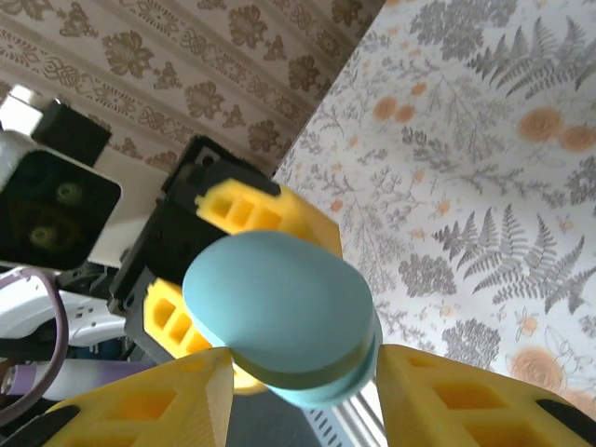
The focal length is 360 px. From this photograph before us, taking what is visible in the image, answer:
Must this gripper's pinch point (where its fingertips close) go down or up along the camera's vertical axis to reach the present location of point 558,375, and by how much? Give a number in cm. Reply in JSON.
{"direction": "down", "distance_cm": 9.8}

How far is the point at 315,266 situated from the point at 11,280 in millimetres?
363

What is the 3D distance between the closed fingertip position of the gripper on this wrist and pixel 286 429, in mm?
476

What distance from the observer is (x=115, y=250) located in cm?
17.3

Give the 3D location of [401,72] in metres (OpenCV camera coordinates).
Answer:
(0.152, -0.227, 0.545)

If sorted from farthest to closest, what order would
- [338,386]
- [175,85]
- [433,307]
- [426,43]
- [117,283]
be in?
1. [175,85]
2. [426,43]
3. [433,307]
4. [117,283]
5. [338,386]

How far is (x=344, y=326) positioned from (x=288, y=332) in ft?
0.044

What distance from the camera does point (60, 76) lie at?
515 millimetres

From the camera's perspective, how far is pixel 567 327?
12.62 inches

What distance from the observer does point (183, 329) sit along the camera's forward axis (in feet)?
0.453

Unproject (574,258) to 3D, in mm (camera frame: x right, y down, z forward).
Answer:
(253, 33, 332)

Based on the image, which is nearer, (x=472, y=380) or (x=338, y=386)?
(x=472, y=380)

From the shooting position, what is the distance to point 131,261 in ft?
0.531

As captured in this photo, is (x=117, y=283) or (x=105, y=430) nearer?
(x=105, y=430)

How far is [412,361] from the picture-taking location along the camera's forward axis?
80 millimetres

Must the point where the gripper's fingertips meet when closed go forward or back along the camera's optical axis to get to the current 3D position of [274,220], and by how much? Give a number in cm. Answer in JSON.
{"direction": "forward", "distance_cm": 4.5}

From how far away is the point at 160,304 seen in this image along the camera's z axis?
144 millimetres

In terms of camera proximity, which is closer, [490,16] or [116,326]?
[116,326]

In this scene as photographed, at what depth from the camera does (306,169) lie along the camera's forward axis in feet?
2.066

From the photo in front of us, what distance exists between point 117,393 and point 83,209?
9.0 cm

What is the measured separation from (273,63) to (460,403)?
26.48 inches

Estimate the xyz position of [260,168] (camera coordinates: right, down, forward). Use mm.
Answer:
(-84, -114, 757)

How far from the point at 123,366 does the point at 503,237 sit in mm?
730

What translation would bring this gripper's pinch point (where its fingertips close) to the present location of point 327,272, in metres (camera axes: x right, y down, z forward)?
(0.006, -0.023, 0.003)

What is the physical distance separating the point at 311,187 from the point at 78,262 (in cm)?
48.4

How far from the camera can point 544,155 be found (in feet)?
1.230

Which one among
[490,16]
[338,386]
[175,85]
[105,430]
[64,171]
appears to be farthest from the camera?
[175,85]
